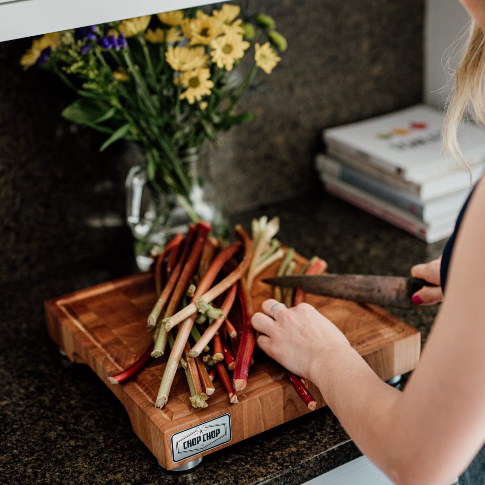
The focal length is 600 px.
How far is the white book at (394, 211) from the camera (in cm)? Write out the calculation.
Endpoints: (322, 183), (455, 223)
Real size ~ 33.0 cm
Size in pixels = sqrt((455 - 322)**2 + (223 - 183)**2) = 139 px
Depth = focal length * real size / size in pixels = 600 * 33.0 / 139 = 142.4 cm
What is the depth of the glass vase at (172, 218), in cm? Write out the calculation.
Endpoints: (131, 167), (159, 252)
Real size ~ 18.6 cm
Size in pixels = sqrt((159 - 131)**2 + (252 - 167)**2) = 89 px
Depth = focal length * real size / size in pixels = 600 * 18.6 / 89 = 125.4 cm
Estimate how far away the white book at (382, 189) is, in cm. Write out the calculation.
Endpoints: (315, 165), (464, 201)
Real size ~ 35.1 cm
Size in pixels = sqrt((464 - 315)**2 + (201 - 165)**2) = 153 px
Depth = focal length * real size / size in pixels = 600 * 35.1 / 153 = 137.6 cm
